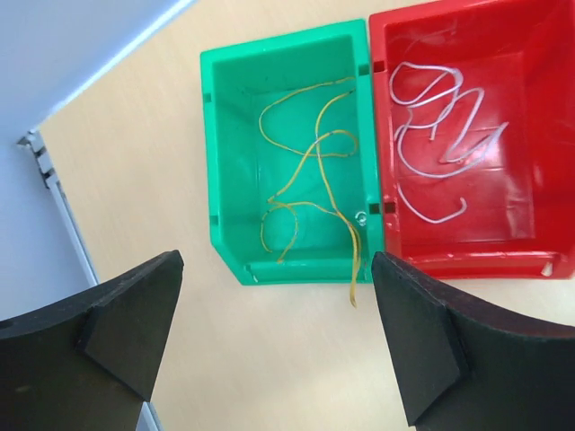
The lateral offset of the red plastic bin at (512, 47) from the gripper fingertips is 0.17m to the right.
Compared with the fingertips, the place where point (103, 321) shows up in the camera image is lower.
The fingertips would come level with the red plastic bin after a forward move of 0.17m.
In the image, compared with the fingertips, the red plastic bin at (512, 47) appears higher.
